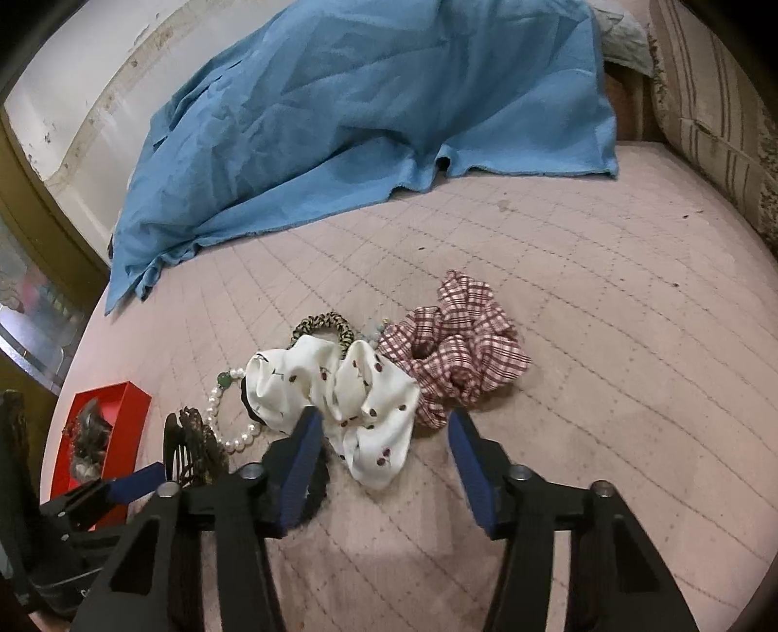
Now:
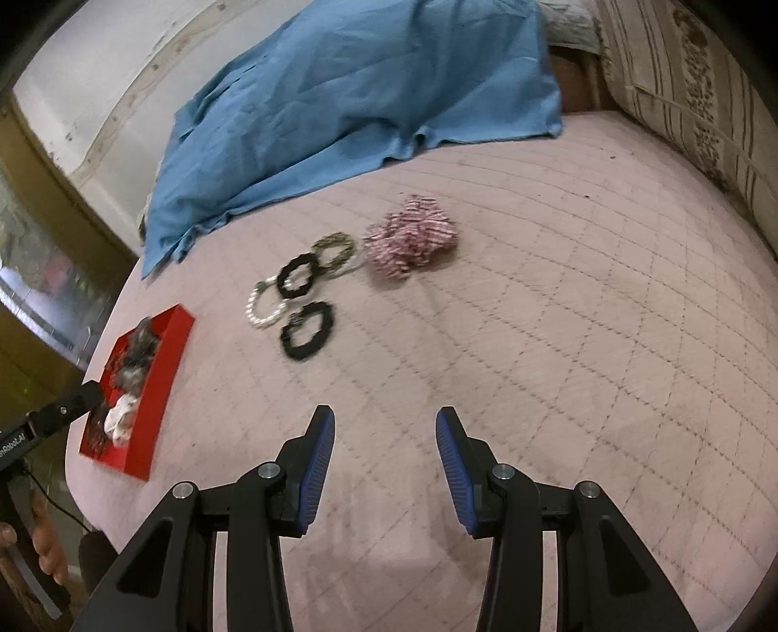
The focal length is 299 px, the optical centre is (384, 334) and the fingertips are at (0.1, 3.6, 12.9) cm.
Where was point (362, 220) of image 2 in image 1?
[364, 289]
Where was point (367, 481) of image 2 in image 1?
out of view
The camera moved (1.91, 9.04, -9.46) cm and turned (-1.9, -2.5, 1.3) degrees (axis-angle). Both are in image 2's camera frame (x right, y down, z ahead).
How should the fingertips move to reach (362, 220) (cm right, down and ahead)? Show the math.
Match in image 1: (364, 289)
Lens distortion: too large to triangulate
Depth by eye ≈ 32.8 cm
Right of the camera ≈ -2.5 cm
Down from the camera ≈ -13.3 cm
From the fingertips = (right, down, depth) − fingertips = (-2.5, -13.3, 32.8) − (0.1, 3.6, 12.9) = (-2.6, -16.9, 19.9) cm
Between the fingers? no
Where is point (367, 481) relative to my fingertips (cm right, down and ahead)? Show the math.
Match in image 1: out of view, so can't triangulate
Depth by eye ≈ 16.9 cm
Right of the camera ≈ -1.0 cm
Down from the camera ≈ 9.0 cm
From the fingertips = (right, down, depth) − fingertips = (-1.0, 9.0, 16.9) − (0.1, 3.6, 12.9) = (-1.1, 5.4, 4.0) cm
Between the fingers? no
